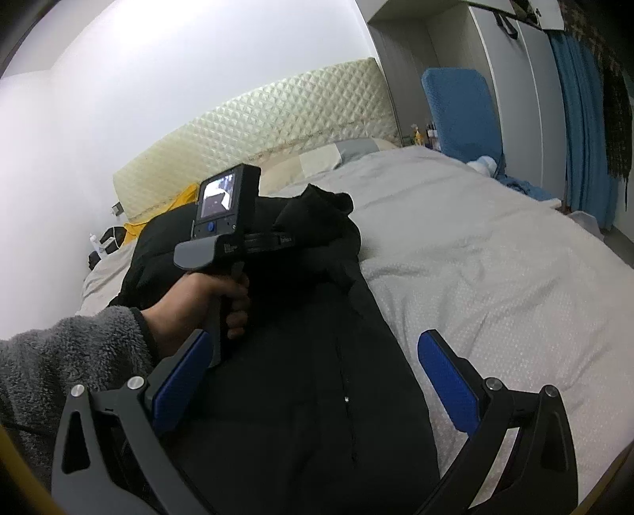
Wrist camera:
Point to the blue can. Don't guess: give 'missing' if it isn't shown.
missing
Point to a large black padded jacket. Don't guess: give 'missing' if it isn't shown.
301,357
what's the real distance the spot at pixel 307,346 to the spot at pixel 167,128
roughly 58.2 inches
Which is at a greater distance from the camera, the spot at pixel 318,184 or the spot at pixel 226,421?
the spot at pixel 318,184
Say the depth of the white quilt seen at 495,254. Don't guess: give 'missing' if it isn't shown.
roughly 11.9 inches
